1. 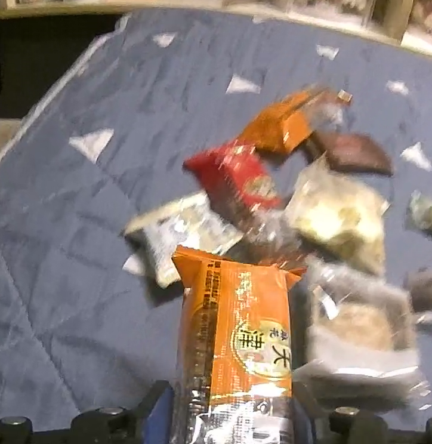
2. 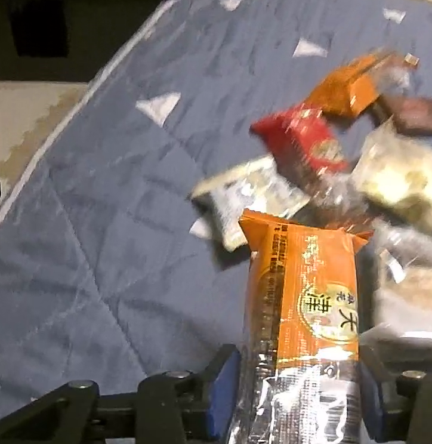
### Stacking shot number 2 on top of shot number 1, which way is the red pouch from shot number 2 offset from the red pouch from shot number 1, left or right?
right

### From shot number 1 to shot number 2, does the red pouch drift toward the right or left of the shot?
right

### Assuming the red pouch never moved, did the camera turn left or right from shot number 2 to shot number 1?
right

